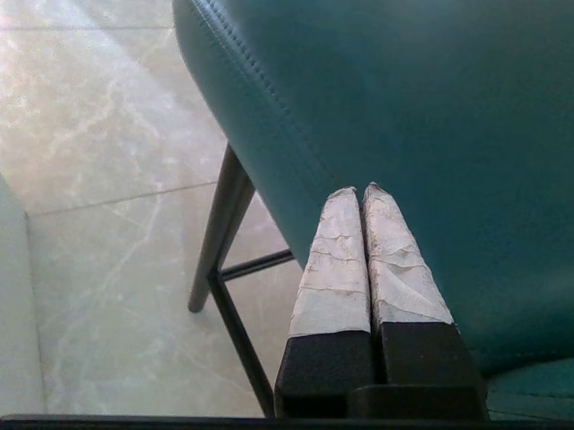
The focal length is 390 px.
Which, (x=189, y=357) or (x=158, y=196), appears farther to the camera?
(x=158, y=196)

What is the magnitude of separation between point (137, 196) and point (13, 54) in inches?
21.02

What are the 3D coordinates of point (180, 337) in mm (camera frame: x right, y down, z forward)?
(-185, 217, 700)

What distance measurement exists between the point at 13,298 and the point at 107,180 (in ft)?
1.09

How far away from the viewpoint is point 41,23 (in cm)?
110.8

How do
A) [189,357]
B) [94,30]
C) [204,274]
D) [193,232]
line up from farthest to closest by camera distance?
[94,30]
[193,232]
[189,357]
[204,274]

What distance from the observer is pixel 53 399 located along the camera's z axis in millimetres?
615

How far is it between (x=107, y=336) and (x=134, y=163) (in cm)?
39.1

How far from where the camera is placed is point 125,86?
103.5 cm

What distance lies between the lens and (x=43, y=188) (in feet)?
2.69

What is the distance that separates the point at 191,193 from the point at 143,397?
0.42 meters

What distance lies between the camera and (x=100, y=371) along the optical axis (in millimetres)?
647

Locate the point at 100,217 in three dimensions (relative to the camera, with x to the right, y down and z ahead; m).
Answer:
(-0.370, 0.004, 0.808)

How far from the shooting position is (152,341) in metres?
0.69

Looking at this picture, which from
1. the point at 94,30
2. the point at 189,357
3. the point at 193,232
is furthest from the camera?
the point at 94,30

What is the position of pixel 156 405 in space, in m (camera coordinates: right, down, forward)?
(-0.206, 0.304, 0.632)

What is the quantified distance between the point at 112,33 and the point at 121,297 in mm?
809

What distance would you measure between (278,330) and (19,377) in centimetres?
39.1

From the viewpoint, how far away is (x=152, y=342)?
0.69 metres

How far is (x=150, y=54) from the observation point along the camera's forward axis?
3.715 ft

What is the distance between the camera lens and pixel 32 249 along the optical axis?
2.447 ft

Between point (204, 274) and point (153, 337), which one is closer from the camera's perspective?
point (204, 274)

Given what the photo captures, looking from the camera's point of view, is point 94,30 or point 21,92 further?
point 94,30
